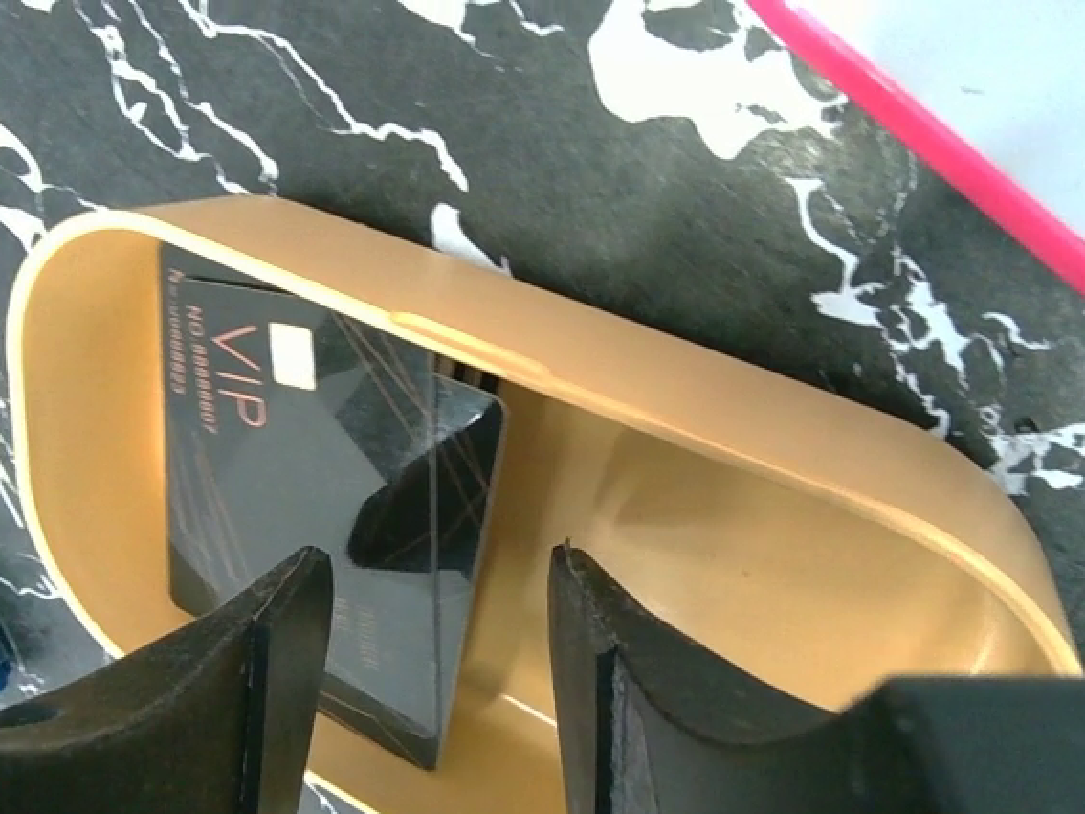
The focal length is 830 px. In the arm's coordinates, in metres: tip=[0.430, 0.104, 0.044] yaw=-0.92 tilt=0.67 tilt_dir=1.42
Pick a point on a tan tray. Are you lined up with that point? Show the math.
Tan tray: pixel (789, 521)
Going straight down, the gripper lands at: (434, 566)
Gap right in the image: about 0.056 m
Gap up in the image: about 0.010 m
Image right, in the arm's axes = (cos(yaw), sin(yaw)) = (cos(-0.92), sin(-0.92)) = (0.606, -0.796)
Image up, in the arm's axes = (-sin(yaw), cos(yaw)) = (0.796, 0.606)
Move = gap right * image right + gap up * image up = 0.056 * (0.606, -0.796) + 0.010 * (0.796, 0.606) = (0.042, -0.039) m
Goal = tip + move = (0.430, 0.104) + (0.042, -0.039) = (0.472, 0.065) m
Length of the move = sqrt(0.042^2 + (-0.039)^2) = 0.057 m
Lined up (within 0.02 m)? 0.057 >= 0.02, so no
